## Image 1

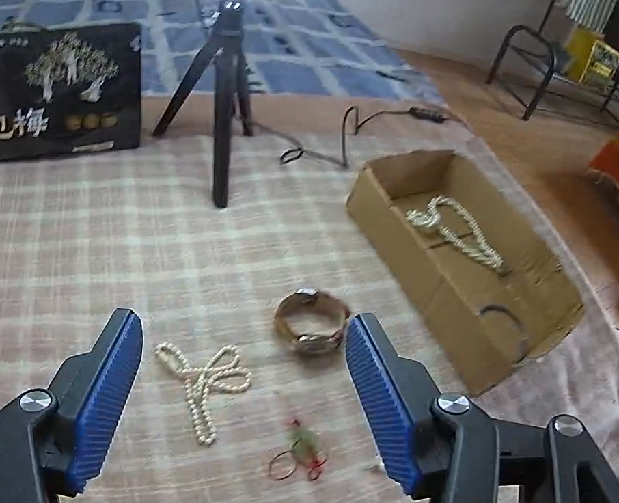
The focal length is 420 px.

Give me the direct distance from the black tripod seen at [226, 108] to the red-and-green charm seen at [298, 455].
31.9 centimeters
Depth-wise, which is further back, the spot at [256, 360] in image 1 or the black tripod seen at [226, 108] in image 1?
the black tripod seen at [226, 108] in image 1
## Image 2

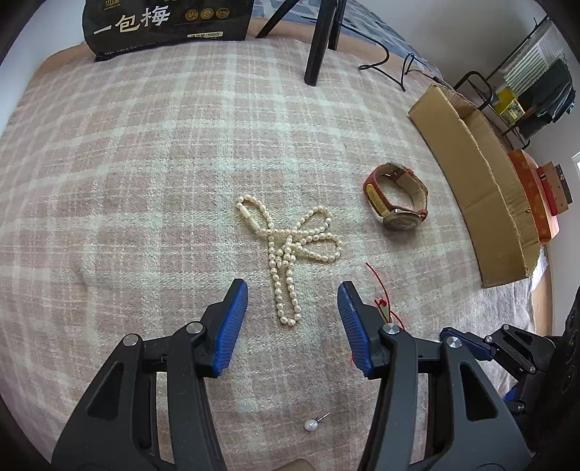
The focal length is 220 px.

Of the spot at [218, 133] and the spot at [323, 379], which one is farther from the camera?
the spot at [218, 133]
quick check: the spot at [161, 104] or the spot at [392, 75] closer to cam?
the spot at [161, 104]
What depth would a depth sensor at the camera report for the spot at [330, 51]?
25.9 centimeters
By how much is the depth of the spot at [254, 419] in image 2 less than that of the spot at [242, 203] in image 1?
33.6 centimeters
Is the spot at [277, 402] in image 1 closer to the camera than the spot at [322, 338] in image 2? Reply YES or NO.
NO
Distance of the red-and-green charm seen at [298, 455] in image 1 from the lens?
28.6 centimeters
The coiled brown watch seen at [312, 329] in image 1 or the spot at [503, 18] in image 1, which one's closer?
the coiled brown watch seen at [312, 329] in image 1
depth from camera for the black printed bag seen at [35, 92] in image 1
34.4 centimeters
